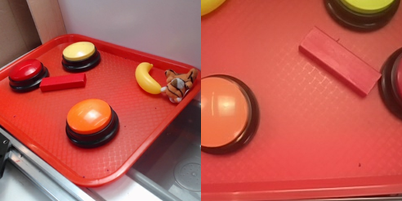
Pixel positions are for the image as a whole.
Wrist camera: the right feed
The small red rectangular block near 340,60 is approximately 3 cm in width.
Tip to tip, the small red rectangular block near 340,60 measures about 9 cm.
